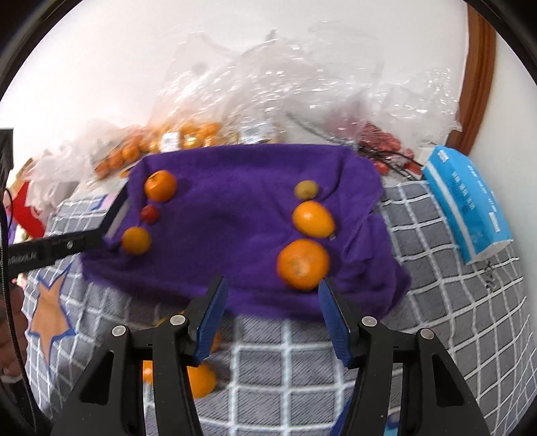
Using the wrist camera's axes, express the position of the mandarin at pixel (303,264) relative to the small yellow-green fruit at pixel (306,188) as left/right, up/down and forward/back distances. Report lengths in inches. 1 inch left; 3 inches down; 3 inches back
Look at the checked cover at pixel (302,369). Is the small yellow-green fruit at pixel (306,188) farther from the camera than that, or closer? Farther
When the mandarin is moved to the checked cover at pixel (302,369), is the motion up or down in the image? Down
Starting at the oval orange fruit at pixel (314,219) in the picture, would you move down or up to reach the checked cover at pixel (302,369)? Down
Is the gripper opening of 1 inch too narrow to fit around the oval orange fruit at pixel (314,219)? Yes
